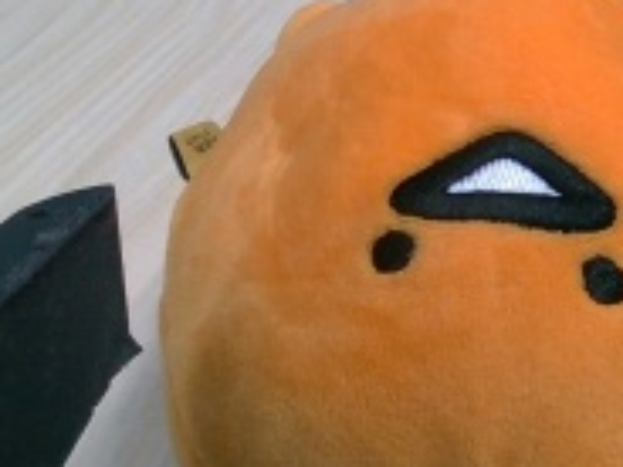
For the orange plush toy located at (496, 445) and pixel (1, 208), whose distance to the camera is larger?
The more distant is pixel (1, 208).
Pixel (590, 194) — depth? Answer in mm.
Roughly 89 mm from the viewpoint.
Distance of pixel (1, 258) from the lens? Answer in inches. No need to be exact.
I'd say 3 in.
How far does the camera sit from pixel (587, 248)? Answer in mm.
87 mm from the camera.
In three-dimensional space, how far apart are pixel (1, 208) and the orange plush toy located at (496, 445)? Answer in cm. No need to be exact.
About 20 cm apart.
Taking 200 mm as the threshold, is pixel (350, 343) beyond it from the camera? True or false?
false
